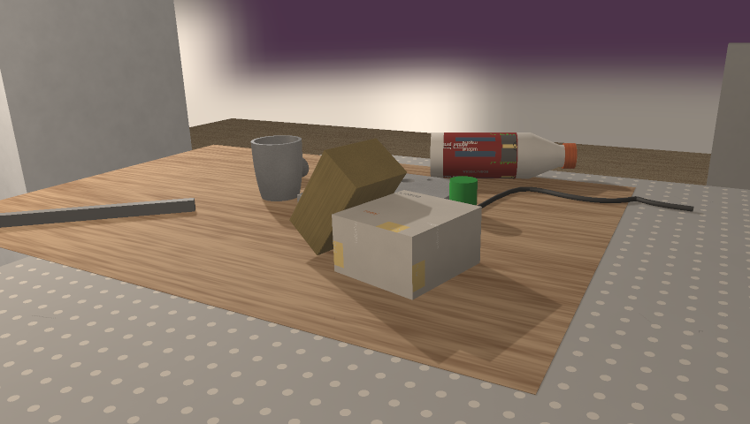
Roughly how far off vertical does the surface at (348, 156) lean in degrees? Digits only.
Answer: 54
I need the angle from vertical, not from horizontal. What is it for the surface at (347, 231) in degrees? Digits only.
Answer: 0
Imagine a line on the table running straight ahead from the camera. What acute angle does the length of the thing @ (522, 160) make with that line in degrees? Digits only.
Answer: 82
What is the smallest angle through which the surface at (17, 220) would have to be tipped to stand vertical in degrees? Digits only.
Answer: 0
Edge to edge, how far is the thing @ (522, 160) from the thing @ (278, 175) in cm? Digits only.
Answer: 15.0
